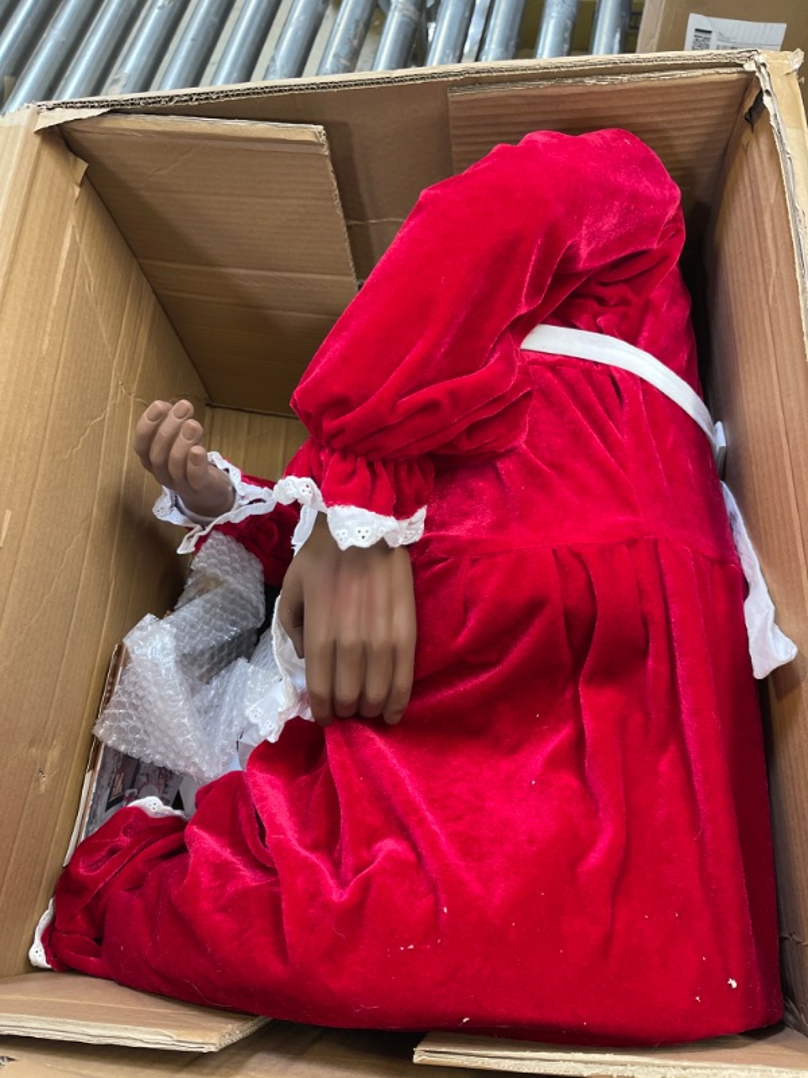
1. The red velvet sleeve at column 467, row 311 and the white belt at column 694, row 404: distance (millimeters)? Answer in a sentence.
The red velvet sleeve at column 467, row 311 and the white belt at column 694, row 404 sit about 224 mm from each other.
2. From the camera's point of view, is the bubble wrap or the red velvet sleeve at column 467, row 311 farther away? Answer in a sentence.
In this photo, of the red velvet sleeve at column 467, row 311 and the bubble wrap, the more distant one is the bubble wrap.
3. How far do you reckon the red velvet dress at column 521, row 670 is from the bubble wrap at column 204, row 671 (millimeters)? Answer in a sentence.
The direct distance between the red velvet dress at column 521, row 670 and the bubble wrap at column 204, row 671 works out to 334 mm.
